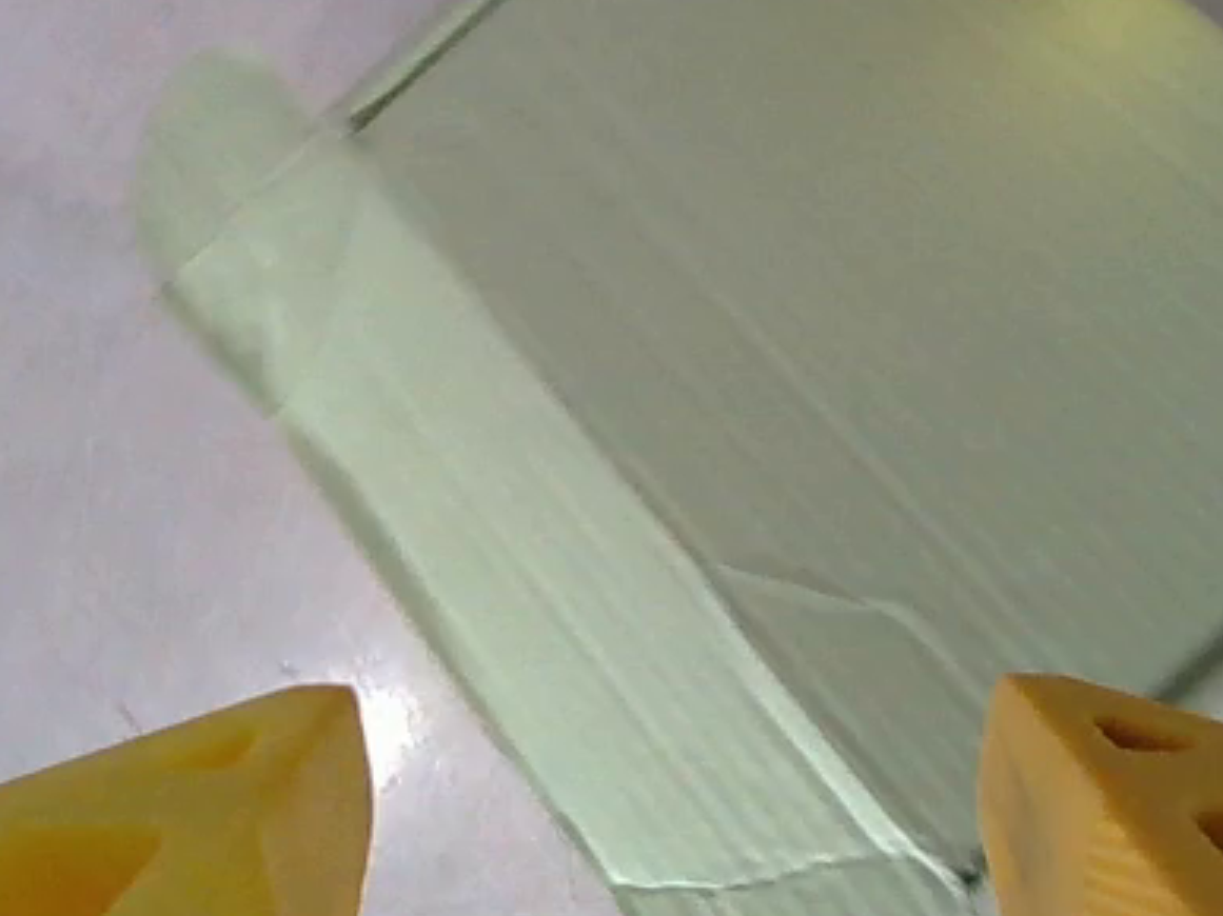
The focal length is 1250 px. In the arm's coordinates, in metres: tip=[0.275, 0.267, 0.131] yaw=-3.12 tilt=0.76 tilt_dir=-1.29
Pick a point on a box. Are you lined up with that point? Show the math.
Box: pixel (921, 251)
Spot straight below the gripper: (810, 697)
Offset right in the picture ≈ 0.018 m
Offset up in the picture ≈ 0.060 m
Picture right, in the arm's axes = (cos(yaw), sin(yaw)) = (cos(-3.12), sin(-3.12)) = (-1.000, -0.022)
Picture up, in the arm's axes = (-sin(yaw), cos(yaw)) = (0.022, -1.000)
Move = offset right · picture right + offset up · picture up = 0.018 · (-1.000, -0.022) + 0.060 · (0.022, -1.000) = (-0.017, -0.060) m
New position = tip + move = (0.275, 0.267) + (-0.017, -0.060) = (0.258, 0.207) m
Length of the move = √((-0.017)² + (-0.060)²) = 0.062 m
Lined up (within 0.02 m)? 0.062 ≥ 0.02, so no
